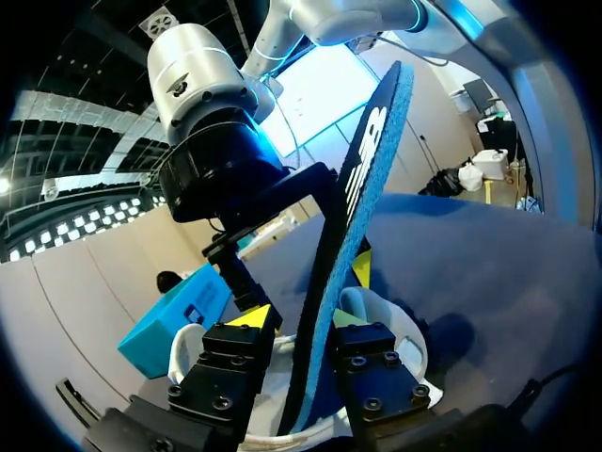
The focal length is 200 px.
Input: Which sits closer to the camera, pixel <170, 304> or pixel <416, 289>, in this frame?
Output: pixel <416, 289>
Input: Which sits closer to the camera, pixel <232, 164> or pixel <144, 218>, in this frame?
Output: pixel <232, 164>
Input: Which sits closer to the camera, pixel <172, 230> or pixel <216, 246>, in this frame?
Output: pixel <216, 246>
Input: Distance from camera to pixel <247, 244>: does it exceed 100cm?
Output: yes
